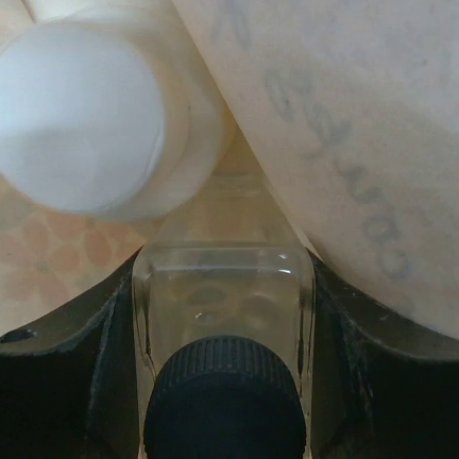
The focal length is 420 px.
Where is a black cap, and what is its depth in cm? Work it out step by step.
Pixel: (224, 400)
Opposite edges: (151, 397), (298, 397)
Span in pixels = 298 - 151 = 147 px
True span: about 3.2 cm
Depth = focal length * true span / span in pixels = 420 * 3.2 / 147 = 9.1 cm
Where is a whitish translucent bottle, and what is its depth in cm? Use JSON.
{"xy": [224, 273], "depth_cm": 10.9}
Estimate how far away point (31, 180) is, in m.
0.099
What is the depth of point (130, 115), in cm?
9.4
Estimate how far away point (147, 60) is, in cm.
9.7
